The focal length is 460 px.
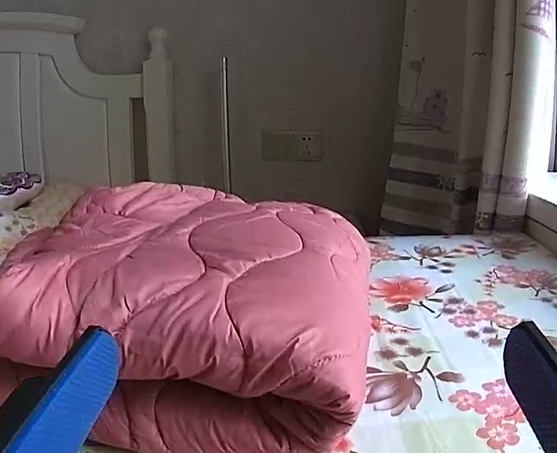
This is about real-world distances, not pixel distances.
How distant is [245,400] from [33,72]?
1409mm

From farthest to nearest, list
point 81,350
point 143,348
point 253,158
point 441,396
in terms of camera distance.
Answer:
1. point 253,158
2. point 441,396
3. point 143,348
4. point 81,350

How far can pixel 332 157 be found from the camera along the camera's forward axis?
4.426 ft

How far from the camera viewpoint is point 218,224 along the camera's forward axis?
350 mm

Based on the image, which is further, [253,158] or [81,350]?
[253,158]

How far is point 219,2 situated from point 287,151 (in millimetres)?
489

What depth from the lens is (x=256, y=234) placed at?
1.118 ft

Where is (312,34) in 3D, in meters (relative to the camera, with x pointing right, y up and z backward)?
(0.093, 0.552, -1.258)

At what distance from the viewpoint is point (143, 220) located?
370 mm

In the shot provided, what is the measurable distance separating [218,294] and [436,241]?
48.6 cm

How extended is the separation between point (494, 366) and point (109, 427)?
29.5 centimetres

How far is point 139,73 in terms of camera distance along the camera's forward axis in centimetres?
128.8

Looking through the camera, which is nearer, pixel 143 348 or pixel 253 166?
pixel 143 348

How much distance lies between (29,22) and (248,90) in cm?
77.3

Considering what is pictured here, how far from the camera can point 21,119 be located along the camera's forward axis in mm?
1323

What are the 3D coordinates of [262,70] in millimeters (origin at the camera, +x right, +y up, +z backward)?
(-50, 447, -1293)

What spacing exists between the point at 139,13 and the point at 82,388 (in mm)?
1399

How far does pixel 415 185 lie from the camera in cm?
103.7

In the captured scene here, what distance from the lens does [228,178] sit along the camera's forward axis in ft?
4.469

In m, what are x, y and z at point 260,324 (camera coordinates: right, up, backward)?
(-0.009, -0.050, -0.237)

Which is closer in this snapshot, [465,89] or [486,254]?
[486,254]

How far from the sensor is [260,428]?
0.251 metres

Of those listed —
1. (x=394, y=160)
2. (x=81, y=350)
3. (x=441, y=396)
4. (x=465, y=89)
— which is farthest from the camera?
(x=394, y=160)
